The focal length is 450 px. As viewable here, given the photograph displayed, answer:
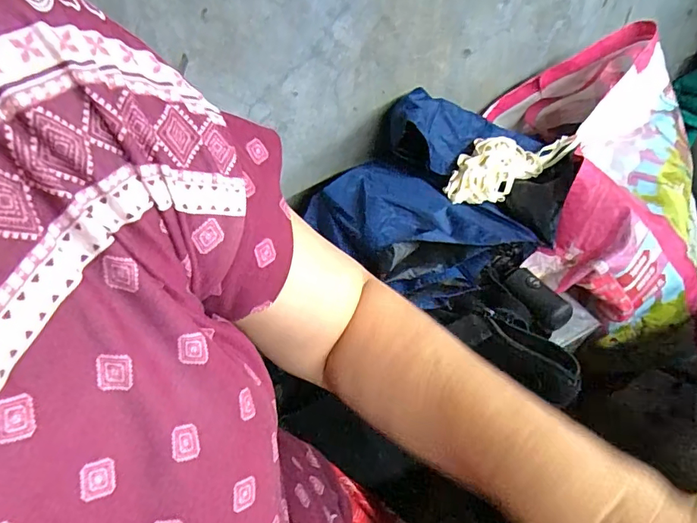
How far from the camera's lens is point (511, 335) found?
0.385m

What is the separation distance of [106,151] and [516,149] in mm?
451

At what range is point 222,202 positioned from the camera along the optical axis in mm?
209

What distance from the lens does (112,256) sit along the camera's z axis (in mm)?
167

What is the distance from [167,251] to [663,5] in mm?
815

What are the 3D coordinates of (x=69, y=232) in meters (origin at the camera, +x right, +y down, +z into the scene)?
(-0.099, -0.010, 0.161)

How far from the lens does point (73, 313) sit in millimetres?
161

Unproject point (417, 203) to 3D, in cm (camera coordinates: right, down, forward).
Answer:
(7.1, -6.0, 46.4)

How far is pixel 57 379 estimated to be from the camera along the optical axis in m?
0.157

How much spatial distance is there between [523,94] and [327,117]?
0.278 m

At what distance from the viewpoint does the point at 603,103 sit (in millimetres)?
513

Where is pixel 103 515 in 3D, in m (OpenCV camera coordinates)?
(-0.093, 0.096, 0.174)

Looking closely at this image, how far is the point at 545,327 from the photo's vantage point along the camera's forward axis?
42.0cm

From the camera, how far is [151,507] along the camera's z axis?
0.185 m

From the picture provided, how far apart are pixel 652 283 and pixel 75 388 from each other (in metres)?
0.462

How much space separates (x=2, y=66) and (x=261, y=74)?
0.322 meters

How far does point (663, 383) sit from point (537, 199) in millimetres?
303

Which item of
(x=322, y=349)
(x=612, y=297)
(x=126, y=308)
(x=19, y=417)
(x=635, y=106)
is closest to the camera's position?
(x=19, y=417)

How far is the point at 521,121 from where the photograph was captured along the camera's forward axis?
2.079 ft

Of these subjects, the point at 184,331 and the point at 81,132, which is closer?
the point at 81,132

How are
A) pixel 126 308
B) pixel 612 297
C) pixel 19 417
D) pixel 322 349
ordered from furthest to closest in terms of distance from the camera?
pixel 612 297 → pixel 322 349 → pixel 126 308 → pixel 19 417

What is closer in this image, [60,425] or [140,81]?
[60,425]

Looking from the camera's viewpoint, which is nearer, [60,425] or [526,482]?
[60,425]
